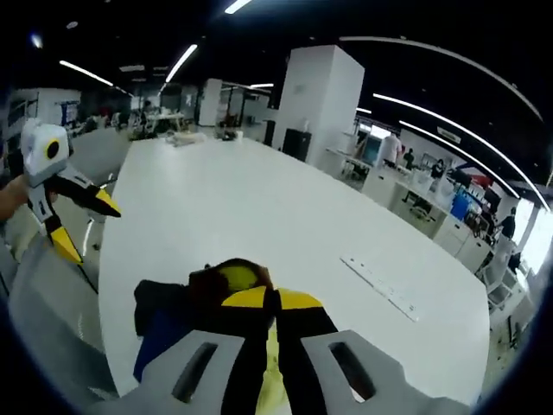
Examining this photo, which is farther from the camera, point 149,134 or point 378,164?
point 149,134

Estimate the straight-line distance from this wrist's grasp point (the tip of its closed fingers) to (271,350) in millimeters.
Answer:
193

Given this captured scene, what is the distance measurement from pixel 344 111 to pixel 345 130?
372mm

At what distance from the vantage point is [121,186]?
0.547m

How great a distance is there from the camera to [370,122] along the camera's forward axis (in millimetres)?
5328

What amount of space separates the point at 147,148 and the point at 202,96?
6.020m

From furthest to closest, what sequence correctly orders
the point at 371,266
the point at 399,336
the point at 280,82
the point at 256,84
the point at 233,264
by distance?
1. the point at 256,84
2. the point at 280,82
3. the point at 371,266
4. the point at 399,336
5. the point at 233,264

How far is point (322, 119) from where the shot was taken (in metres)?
2.554

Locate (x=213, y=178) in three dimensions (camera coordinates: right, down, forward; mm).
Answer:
(-257, -132, 762)

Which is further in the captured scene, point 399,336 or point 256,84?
point 256,84

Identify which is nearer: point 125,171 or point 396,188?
point 125,171

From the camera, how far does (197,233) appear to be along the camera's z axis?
0.442m

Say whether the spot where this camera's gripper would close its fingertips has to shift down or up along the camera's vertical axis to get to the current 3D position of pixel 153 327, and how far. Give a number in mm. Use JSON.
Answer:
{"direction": "down", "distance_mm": 122}

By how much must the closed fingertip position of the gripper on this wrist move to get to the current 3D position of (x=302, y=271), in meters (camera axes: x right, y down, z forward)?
(0.059, 0.090, 0.280)

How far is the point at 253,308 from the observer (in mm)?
82

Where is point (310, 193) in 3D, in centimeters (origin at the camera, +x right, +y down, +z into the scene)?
(17.3, -7.2, 82.9)

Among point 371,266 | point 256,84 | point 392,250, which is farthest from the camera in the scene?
point 256,84

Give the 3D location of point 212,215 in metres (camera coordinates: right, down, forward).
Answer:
(-0.178, 0.021, 0.525)

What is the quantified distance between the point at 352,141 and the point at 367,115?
438.6 centimetres

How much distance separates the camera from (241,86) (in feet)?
18.609

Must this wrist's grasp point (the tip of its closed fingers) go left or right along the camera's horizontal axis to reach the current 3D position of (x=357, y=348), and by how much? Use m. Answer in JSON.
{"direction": "right", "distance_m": 0.021}

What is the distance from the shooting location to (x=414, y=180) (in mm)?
1695

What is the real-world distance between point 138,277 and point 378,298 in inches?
21.11

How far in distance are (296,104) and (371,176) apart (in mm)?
1798

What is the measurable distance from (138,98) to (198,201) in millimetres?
6970

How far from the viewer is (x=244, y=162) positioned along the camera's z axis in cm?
105.3

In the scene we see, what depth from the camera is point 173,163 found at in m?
0.837
